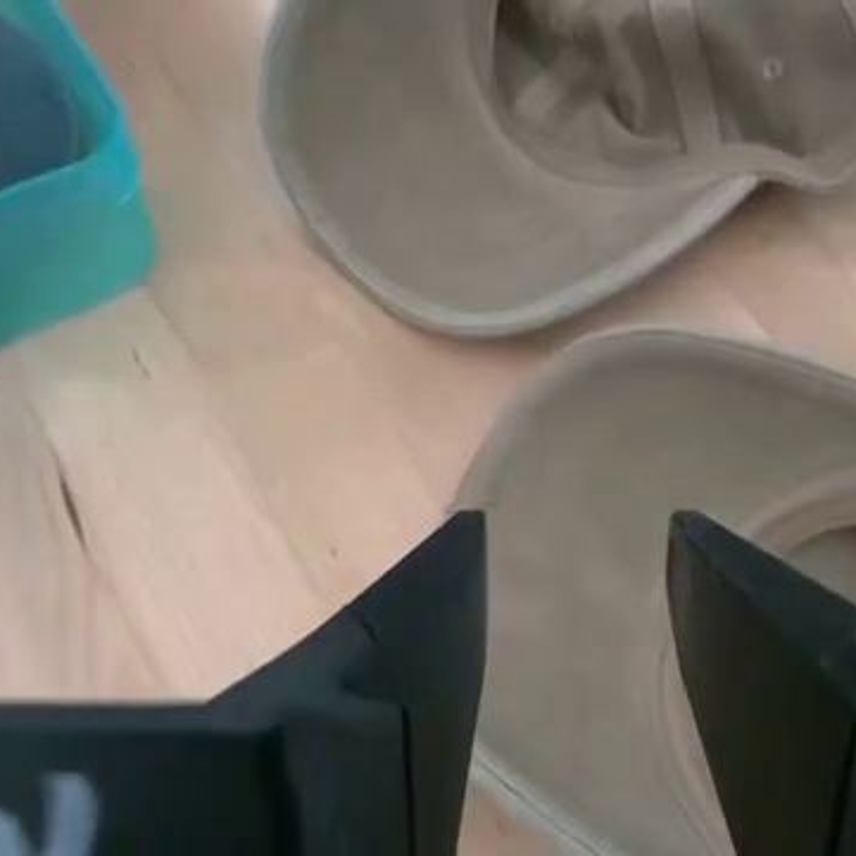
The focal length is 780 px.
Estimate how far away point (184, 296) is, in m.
0.28
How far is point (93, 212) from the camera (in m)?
0.23
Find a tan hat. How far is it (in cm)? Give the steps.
Position in the image: (519, 143)
Edges: (277, 167), (854, 167)
Span in pixels = 854 - 277 = 577 px
Actual span ~ 21.8 cm
Distance from the camera = focal length * actual span / span in pixels = 780 * 21.8 / 577 = 29.5 cm
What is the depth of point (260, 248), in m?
0.29
